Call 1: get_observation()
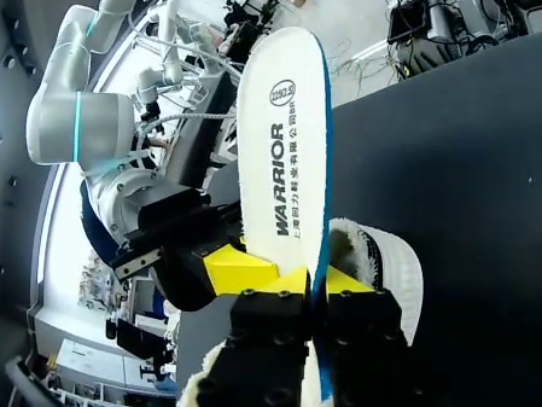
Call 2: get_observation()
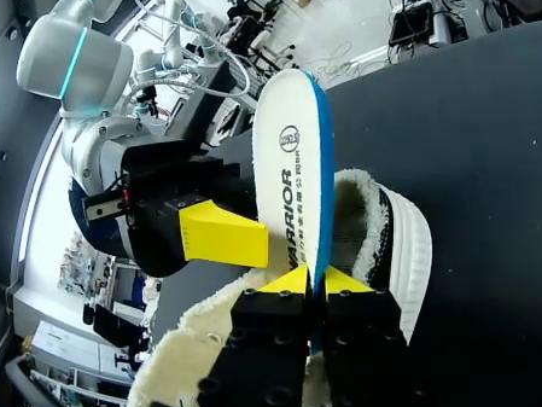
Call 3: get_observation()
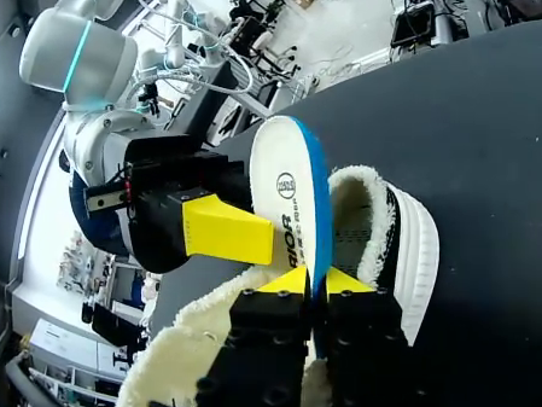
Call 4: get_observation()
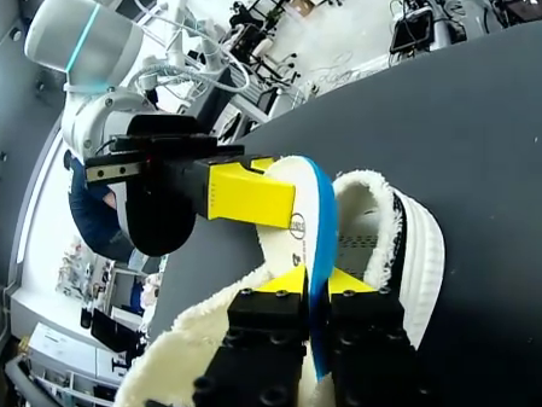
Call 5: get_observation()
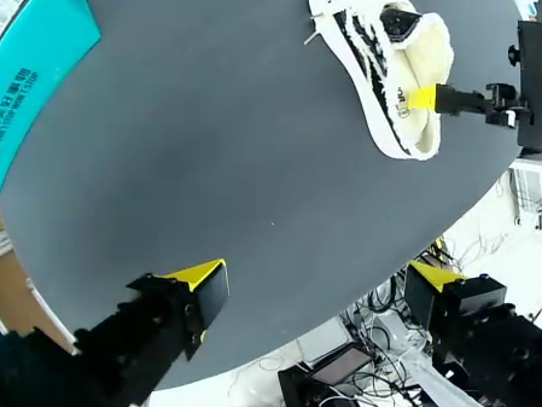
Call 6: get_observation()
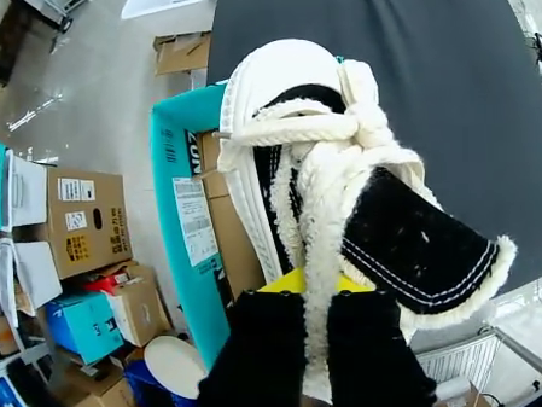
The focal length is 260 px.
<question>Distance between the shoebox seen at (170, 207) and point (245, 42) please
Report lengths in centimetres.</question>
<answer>Roughly 31.4 centimetres</answer>
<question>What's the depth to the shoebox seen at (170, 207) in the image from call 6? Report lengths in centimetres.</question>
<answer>Roughly 28.5 centimetres</answer>
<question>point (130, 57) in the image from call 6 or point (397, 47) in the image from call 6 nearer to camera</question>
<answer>Point (397, 47) in the image from call 6</answer>
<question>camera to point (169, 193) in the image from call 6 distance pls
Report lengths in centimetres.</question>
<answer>Roughly 28.7 centimetres</answer>
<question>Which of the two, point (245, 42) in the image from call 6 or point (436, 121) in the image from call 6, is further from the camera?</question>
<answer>Point (245, 42) in the image from call 6</answer>
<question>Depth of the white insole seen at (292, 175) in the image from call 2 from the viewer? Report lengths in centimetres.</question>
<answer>Roughly 10.8 centimetres</answer>
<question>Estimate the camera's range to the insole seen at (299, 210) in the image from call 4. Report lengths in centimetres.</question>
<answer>Roughly 11.2 centimetres</answer>
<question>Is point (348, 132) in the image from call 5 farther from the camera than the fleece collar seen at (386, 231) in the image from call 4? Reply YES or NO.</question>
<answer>YES</answer>
